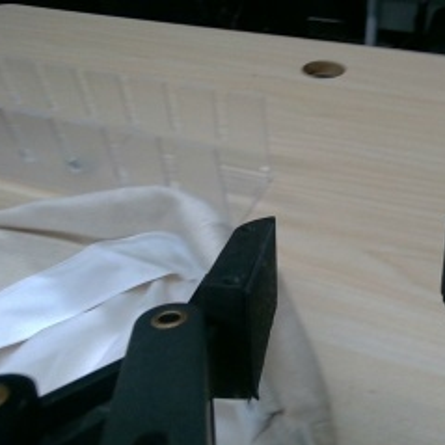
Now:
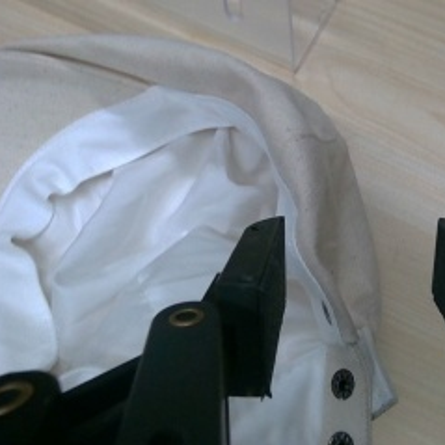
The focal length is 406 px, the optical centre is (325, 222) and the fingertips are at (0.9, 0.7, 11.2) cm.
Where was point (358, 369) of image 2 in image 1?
out of view
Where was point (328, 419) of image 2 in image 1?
out of view
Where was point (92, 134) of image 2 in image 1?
[18, 301]
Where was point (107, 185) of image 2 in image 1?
[23, 348]
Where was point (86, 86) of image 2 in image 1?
[23, 252]
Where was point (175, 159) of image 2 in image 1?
[104, 311]
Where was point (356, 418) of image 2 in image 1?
out of view
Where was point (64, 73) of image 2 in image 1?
[2, 242]
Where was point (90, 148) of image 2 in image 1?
[13, 315]
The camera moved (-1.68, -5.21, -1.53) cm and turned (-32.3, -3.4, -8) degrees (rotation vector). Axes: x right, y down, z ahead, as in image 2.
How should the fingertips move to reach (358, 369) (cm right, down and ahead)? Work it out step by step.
Same point in image 1: out of view, so can't triangulate
Depth by eye ≈ 13.3 cm
Right of the camera = (x − centre x) × depth / focal length = (358 − 325) × 13.3 / 406 = 1.1 cm
Down from the camera = (y − centre y) × depth / focal length = (369 − 222) × 13.3 / 406 = 4.8 cm
Offset = (right, down, depth) − fingertips = (1.1, 4.8, 13.3) − (0.9, 0.7, 11.2) = (0.2, 4.1, 2.1) cm
Is that point where the fingertips would close? no
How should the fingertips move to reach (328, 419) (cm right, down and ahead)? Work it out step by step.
Same point in image 1: out of view, so can't triangulate
Depth by eye ≈ 12.8 cm
Right of the camera = (x − centre x) × depth / focal length = (328 − 325) × 12.8 / 406 = 0.1 cm
Down from the camera = (y − centre y) × depth / focal length = (419 − 222) × 12.8 / 406 = 6.2 cm
Offset = (right, down, depth) − fingertips = (0.1, 6.2, 12.8) − (0.9, 0.7, 11.2) = (-0.8, 5.5, 1.6) cm
Is that point where the fingertips would close? no
